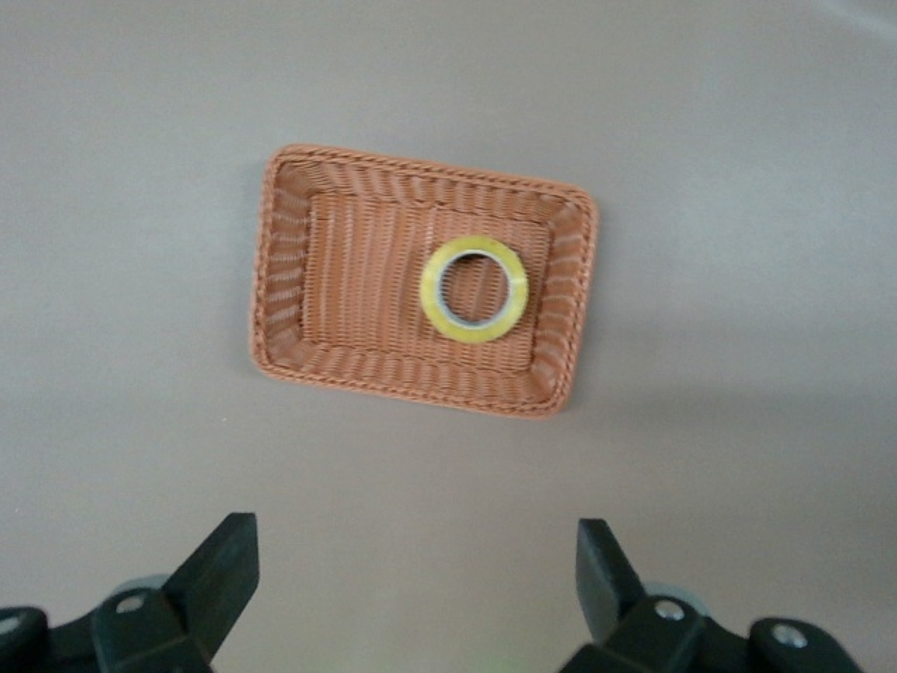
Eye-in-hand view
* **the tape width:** 11.5 cm
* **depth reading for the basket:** 59.1 cm
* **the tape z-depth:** 58.0 cm
